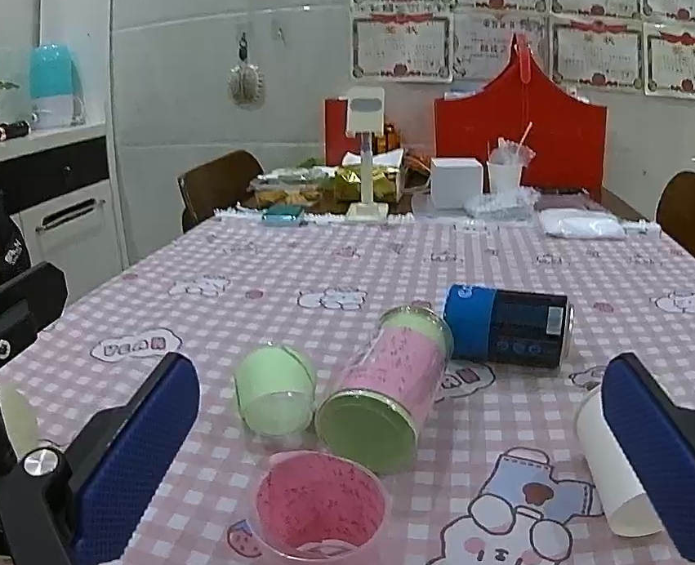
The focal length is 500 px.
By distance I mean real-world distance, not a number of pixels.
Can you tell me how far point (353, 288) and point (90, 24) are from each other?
4.737ft

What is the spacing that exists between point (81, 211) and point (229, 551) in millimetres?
1448

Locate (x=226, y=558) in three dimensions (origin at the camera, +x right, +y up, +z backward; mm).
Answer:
(-73, -162, -258)

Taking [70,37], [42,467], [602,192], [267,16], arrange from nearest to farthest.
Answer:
[42,467]
[602,192]
[267,16]
[70,37]

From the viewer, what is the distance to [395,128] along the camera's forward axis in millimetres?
1306

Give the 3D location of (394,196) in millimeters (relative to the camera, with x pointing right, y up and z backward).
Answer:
(91, 170, -984)

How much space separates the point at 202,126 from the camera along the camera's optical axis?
1455 millimetres

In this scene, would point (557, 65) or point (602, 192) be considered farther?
point (557, 65)

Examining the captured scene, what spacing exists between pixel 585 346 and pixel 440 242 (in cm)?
35.0

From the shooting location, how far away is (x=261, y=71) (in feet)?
4.438

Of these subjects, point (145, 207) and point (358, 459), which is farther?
point (145, 207)

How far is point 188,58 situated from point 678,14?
1460mm

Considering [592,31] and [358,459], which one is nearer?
[358,459]

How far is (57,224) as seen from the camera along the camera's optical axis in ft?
4.359

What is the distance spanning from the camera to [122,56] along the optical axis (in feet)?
4.675

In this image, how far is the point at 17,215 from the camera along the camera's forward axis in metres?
1.162

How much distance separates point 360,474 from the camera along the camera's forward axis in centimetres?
24.0

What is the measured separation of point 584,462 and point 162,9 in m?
1.600

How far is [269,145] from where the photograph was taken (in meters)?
1.432

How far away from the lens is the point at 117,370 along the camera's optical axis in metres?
0.441

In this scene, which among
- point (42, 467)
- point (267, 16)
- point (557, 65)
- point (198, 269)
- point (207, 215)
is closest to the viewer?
point (42, 467)

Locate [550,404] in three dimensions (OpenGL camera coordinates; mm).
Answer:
(161, -103, -379)

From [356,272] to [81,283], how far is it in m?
1.176
